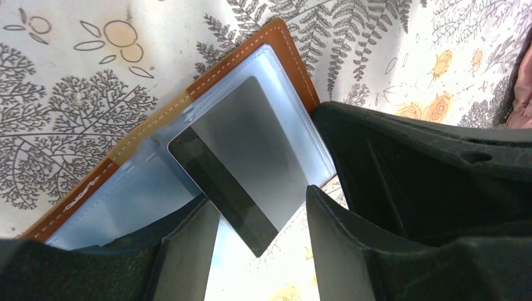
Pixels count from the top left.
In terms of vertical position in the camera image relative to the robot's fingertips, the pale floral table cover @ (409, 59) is further up.
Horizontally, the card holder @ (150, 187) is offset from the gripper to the left.
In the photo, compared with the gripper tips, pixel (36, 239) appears lower.
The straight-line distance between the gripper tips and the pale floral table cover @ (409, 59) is 5 inches.
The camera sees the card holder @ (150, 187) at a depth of 5 inches.
